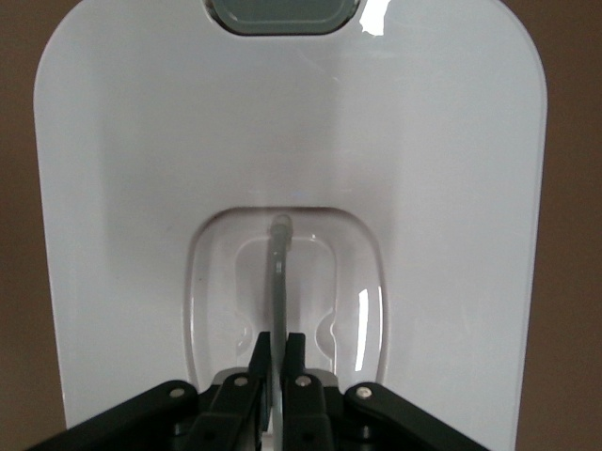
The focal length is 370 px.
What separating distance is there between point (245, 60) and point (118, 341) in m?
0.147

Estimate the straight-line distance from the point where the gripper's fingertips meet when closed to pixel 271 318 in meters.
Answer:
0.023

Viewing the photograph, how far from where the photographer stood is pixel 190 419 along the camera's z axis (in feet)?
0.352

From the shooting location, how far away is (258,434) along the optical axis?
0.117 metres

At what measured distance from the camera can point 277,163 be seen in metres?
0.164

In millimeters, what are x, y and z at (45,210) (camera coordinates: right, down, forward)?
(-128, -9, 180)

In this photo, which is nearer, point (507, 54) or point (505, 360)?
point (507, 54)

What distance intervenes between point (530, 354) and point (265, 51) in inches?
8.44

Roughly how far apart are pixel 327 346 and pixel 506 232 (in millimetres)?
99

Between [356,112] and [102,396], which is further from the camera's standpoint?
[102,396]

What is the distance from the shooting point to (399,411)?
0.333 ft

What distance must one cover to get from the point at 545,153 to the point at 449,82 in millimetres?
72

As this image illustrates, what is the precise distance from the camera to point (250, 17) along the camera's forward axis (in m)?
0.154

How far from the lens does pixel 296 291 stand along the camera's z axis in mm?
172

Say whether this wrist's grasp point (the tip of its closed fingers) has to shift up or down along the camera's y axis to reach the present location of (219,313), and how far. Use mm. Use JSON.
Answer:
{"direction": "up", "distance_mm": 22}

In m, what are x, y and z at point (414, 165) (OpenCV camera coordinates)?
(0.049, -0.028, 0.161)

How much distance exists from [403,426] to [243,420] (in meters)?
0.042

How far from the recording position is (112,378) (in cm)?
18.3

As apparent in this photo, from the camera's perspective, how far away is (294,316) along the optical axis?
17.4cm

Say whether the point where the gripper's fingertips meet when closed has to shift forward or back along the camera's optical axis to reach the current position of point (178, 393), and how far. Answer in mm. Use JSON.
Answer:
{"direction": "back", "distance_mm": 54}

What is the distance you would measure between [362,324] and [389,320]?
13mm

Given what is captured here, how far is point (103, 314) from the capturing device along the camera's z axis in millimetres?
178

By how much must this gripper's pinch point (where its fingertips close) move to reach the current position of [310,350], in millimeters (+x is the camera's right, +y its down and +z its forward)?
(14, -3, 13)

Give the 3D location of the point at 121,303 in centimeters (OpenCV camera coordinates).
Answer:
(-8.9, 3.6, 17.7)
